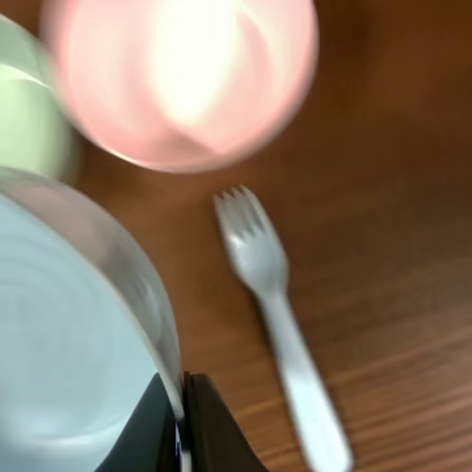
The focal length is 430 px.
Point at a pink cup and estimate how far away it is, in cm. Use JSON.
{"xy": [184, 74], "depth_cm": 24.5}
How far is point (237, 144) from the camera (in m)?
0.239
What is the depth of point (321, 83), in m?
0.235
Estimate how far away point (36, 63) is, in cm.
26.0
